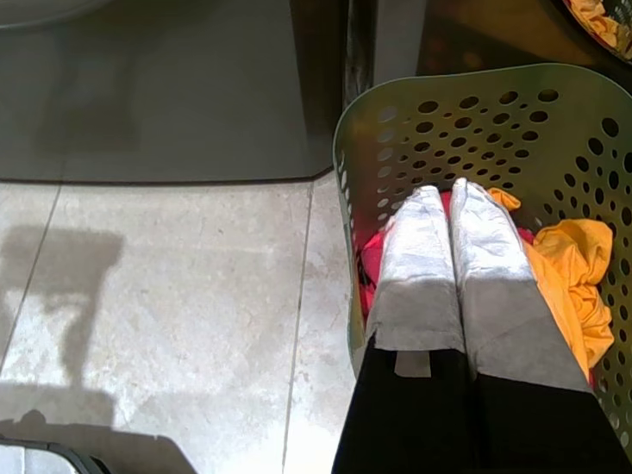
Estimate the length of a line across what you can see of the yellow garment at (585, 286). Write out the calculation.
Actual span ≈ 13.7 cm
Edge pixels: (561, 222), (608, 347)
Apparent span = sqrt((608 - 561)^2 + (347 - 222)^2) = 134 px
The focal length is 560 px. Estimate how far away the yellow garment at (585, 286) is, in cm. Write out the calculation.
Depth = focal length * actual span / apparent span = 560 * 13.7 / 134 = 57.3 cm
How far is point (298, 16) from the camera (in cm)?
51.8
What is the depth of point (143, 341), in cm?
67.2
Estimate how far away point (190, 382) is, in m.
0.655
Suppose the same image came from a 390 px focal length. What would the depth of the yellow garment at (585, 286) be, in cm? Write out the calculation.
Depth = focal length * actual span / apparent span = 390 * 13.7 / 134 = 39.9 cm
